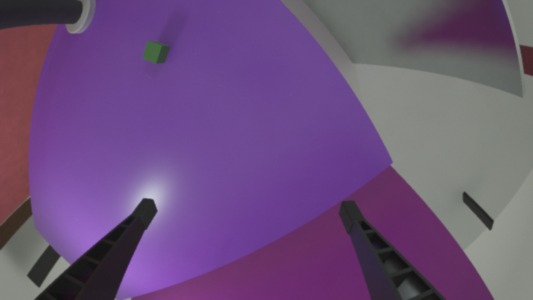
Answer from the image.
> sideways move needed to align with the cube?
Left 0.151 m
> Along the line the hand is pointing, how far ahead of the fingertips does the point at 333,156 lie?
Roughly 0.234 m
> Tell me the sideways offset of the point at 219,175 relative to the end effector.
Left 0.073 m
